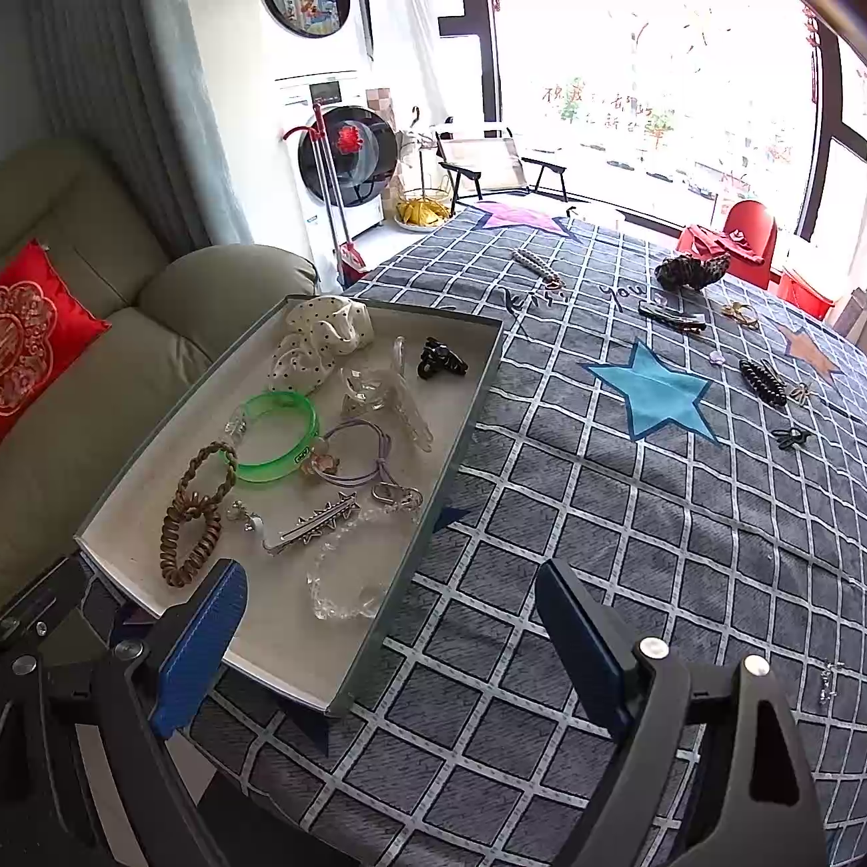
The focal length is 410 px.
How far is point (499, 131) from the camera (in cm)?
138.9
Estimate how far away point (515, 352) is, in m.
0.329
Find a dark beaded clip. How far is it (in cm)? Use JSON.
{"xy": [439, 359], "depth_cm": 30.4}
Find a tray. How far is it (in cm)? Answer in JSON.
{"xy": [305, 657], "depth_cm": 19.3}
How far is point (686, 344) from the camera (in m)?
0.320
